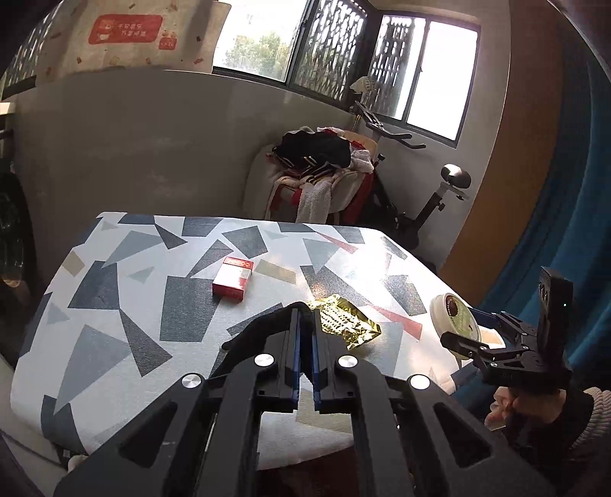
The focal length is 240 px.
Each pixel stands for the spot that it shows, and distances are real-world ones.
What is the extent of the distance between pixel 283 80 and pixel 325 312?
1.607 meters

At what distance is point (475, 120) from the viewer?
1111 mm

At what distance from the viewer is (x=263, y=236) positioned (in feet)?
1.936

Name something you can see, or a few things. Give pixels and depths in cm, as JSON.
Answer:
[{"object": "gold wrapper", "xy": [349, 321], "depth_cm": 36.5}]

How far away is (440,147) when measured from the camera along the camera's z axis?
1330 mm

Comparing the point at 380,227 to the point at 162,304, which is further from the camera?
the point at 380,227

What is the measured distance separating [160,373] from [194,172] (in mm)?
1116

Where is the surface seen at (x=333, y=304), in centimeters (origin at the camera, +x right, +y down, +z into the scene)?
(5.1, 8.7, 39.7)

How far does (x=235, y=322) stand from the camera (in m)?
0.339

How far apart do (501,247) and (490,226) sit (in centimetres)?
11.5

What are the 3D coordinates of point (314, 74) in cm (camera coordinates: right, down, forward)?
(8.4, -137.7, 141.6)

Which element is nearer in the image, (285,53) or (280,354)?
(280,354)

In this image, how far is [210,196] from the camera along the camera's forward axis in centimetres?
124.2

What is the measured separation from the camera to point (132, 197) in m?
0.900

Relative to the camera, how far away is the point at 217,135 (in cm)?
106.0

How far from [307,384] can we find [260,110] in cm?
134.0

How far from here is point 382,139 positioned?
162.8 cm

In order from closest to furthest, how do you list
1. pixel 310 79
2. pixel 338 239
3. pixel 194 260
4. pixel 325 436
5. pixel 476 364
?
pixel 476 364 → pixel 325 436 → pixel 194 260 → pixel 338 239 → pixel 310 79
